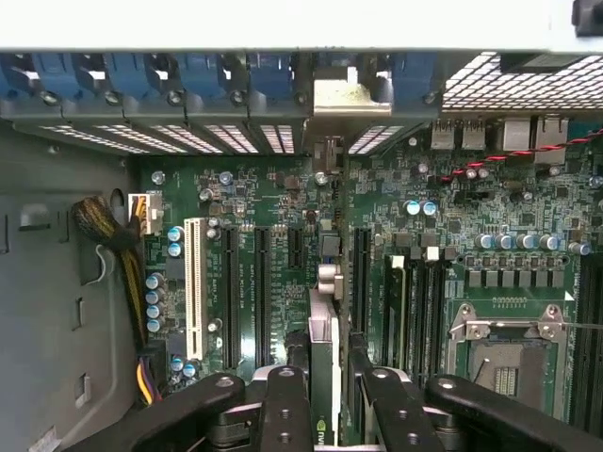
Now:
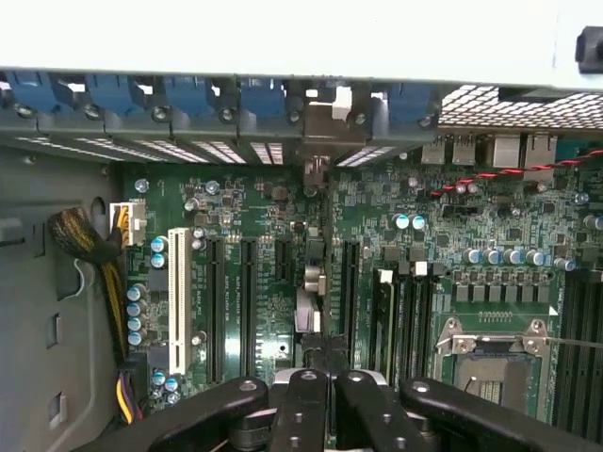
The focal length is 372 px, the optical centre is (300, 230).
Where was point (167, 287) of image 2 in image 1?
[183, 275]
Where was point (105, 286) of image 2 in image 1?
[124, 274]
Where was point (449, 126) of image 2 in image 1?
[458, 110]
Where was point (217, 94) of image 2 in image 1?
[228, 77]
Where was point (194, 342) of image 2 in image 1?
[210, 329]
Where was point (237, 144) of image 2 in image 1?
[248, 127]
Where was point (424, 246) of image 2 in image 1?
[436, 232]
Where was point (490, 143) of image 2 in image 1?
[500, 127]
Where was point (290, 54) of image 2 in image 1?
[295, 27]
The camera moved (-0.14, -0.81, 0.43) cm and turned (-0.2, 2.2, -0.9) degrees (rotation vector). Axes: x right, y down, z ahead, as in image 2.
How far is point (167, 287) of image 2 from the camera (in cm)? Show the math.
Match in image 1: (183, 275)
Lens distortion: small
With the camera's turn undone = (183, 275) rotated by (0.2, -2.2, 0.9) degrees = (166, 272)
Parallax in y = 272 - 287 = -15 px
Pixels from centre = 272 - 230 = 42 px
Depth = (focal length * move down - pixels from centre * move ahead) / parallax = (372 * (-0.81) - 42 * 0.43) / (-15) = (-301.32 - 18.06) / (-15) = -319.38 / (-15) = 21.3 cm
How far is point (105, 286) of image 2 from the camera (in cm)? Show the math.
Match in image 1: (124, 274)
Lens distortion: small
With the camera's turn undone = (124, 274) rotated by (0.2, -2.2, 0.9) degrees = (106, 271)
Parallax in y = 271 - 286 = -15 px
Pixels from centre = 271 - 230 = 41 px
Depth = (focal length * move down - pixels from centre * move ahead) / parallax = (372 * (-0.81) - 41 * 0.43) / (-15) = (-301.32 - 17.63) / (-15) = -318.95 / (-15) = 21.3 cm
